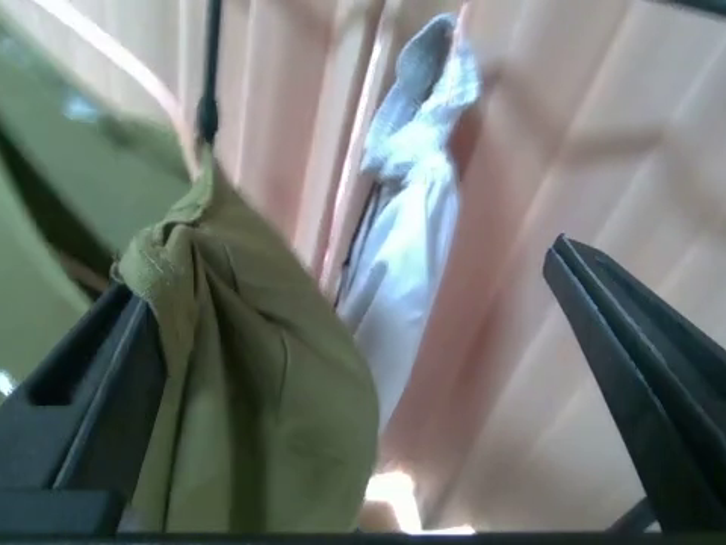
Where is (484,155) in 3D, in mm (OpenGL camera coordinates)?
(144, 140, -595)

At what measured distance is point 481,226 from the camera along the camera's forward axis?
653 millimetres

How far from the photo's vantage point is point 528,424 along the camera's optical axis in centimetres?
80.8

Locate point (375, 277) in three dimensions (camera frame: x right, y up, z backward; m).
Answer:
(0.009, -0.004, -0.378)

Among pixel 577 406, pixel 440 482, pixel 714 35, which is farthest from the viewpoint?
pixel 440 482

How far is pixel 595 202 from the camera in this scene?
560 mm

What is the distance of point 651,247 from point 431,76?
12.08 inches

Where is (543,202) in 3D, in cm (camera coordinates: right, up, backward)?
(21.2, 8.3, -59.1)

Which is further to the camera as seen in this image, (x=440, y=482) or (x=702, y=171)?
(x=440, y=482)

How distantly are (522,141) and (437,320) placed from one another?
328 mm

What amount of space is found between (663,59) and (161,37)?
777mm

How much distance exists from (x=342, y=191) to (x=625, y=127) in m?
0.445

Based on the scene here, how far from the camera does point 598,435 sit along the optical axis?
0.748 metres

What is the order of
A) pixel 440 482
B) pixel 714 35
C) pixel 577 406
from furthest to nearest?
pixel 440 482 > pixel 577 406 > pixel 714 35

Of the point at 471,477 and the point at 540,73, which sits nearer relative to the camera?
the point at 540,73

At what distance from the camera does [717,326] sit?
57.4 cm

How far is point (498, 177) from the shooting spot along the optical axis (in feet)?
1.981

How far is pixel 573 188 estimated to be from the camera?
0.563 metres

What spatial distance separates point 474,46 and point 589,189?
202mm

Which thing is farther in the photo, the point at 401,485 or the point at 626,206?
the point at 401,485

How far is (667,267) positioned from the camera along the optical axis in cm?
56.1

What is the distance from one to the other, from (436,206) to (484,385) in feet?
1.739

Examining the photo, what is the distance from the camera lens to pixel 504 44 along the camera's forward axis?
1.690ft
